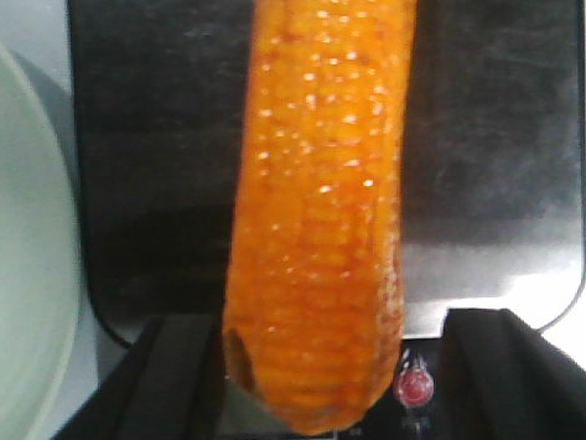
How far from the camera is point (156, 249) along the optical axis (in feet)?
0.555

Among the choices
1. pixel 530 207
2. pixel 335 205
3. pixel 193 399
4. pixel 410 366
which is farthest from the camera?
pixel 410 366

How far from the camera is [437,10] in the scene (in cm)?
15.5

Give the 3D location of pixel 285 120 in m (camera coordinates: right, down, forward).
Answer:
(-0.002, -0.020, 0.124)

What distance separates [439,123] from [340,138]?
0.047 metres

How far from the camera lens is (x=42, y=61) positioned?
20.6cm

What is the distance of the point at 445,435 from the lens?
181 millimetres

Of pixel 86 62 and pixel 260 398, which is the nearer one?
pixel 260 398

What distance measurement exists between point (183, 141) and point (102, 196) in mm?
27

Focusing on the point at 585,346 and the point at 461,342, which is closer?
the point at 461,342

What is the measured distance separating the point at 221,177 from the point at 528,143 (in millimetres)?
81

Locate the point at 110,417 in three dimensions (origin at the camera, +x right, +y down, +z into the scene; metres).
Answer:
(-0.025, 0.027, 0.086)

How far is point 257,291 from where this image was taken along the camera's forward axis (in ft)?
0.415

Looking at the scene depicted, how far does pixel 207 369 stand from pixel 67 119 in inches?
5.33

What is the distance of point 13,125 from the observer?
19.9 cm

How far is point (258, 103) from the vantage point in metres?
0.126

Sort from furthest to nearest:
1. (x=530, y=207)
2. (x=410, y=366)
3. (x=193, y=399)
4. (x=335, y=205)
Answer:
(x=410, y=366) → (x=530, y=207) → (x=335, y=205) → (x=193, y=399)

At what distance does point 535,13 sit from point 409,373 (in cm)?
10.5

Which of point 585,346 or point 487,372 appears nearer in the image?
point 487,372

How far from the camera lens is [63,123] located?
8.15 inches

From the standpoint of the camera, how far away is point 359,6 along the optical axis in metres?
0.120

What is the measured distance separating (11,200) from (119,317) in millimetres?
65

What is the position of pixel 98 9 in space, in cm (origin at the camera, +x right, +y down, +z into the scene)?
(-5.2, -5.6, 16.4)
